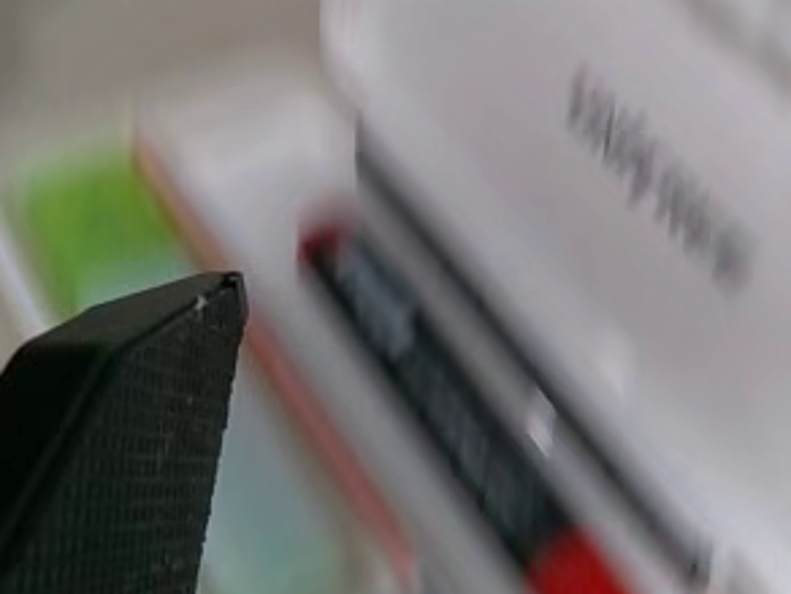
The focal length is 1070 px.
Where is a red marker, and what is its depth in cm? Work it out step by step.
Location: (532, 527)
Opposite edges: (464, 488), (524, 446)
Size in pixels = √((524 − 464)² + (488 − 446)²) = 73 px
Physical size ≈ 1.5 cm
Distance = focal length × physical size / size in pixels = 1070 × 1.5 / 73 = 22.0 cm
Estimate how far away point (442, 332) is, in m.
0.23
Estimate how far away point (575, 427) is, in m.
0.22
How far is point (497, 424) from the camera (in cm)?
22.1
